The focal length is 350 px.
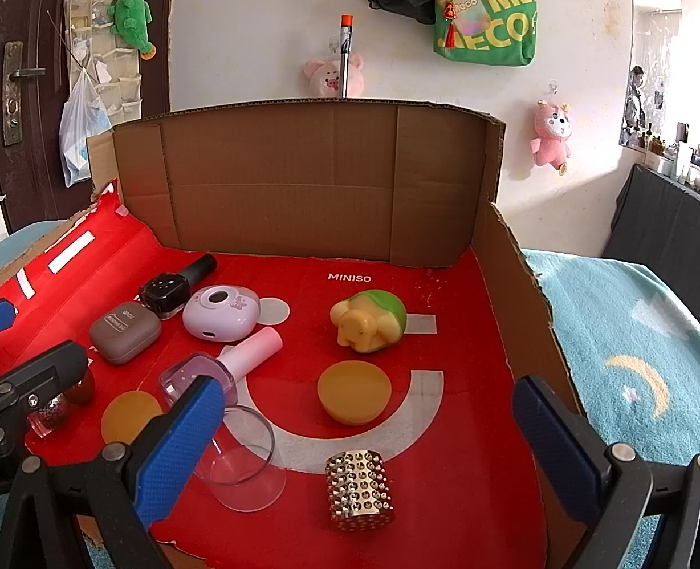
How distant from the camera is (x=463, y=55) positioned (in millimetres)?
827

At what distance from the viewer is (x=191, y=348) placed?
0.211 m

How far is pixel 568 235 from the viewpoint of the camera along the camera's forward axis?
119.7cm

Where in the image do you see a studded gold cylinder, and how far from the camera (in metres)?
(359, 489), 0.119 metres

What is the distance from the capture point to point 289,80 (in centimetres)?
104.0

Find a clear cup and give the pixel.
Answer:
[244,458]

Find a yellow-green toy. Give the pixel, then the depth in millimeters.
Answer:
(369, 322), 196 millimeters

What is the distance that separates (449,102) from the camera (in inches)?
39.84

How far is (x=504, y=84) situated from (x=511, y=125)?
146 mm

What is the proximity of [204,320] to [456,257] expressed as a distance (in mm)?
205

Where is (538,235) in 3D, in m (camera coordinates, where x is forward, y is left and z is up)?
(1.217, -0.738, 0.189)

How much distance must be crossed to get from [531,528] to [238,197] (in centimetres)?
31.2

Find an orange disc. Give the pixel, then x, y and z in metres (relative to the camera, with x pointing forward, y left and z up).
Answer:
(355,390), at (0.170, -0.002, -0.053)

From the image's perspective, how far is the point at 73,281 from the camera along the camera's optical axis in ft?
0.755

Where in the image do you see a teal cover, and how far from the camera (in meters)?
(651, 349), 0.207 meters

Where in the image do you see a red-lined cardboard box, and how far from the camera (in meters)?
(456, 315), 0.243 meters

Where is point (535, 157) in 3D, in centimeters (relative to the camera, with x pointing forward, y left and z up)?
(100.6, -62.5, 43.1)

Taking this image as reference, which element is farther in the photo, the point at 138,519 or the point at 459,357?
the point at 459,357

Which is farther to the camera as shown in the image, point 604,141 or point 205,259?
point 604,141

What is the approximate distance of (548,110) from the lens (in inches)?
35.89

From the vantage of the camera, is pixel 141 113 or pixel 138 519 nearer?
pixel 138 519

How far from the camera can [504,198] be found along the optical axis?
1.163 metres

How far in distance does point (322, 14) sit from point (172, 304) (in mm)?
1116
